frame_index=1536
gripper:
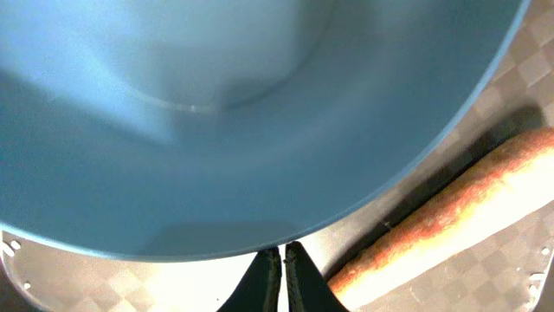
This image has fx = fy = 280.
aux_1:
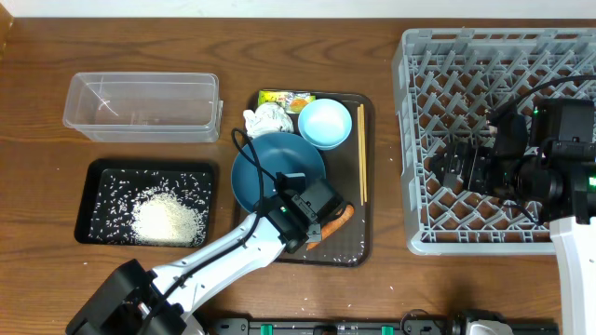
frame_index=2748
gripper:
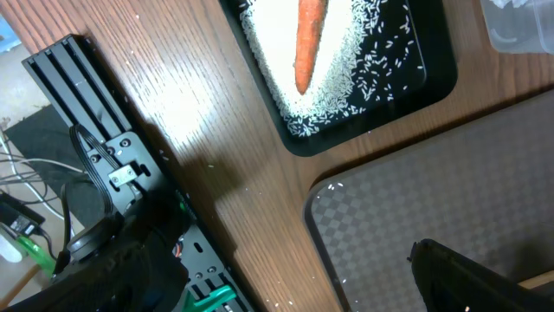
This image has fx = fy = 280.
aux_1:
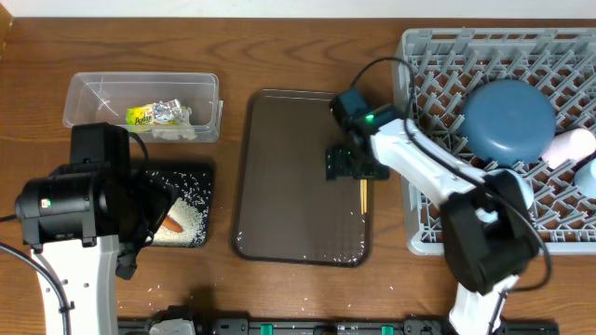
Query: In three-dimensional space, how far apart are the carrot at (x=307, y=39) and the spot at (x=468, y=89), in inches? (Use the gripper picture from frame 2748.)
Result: 7.9 inches.
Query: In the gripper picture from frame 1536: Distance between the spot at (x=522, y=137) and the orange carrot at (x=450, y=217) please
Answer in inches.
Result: 1.8 inches.
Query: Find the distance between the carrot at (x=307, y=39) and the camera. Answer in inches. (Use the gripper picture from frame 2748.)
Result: 10.8 inches.
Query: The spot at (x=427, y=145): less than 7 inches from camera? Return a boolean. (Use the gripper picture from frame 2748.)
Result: False
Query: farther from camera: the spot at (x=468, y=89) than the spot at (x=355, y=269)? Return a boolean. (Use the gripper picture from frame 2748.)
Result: False
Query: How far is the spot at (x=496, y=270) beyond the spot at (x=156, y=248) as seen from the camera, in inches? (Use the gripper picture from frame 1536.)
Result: 2.4 inches.
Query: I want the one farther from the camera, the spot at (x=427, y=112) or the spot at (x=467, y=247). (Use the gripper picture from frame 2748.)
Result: The spot at (x=467, y=247).
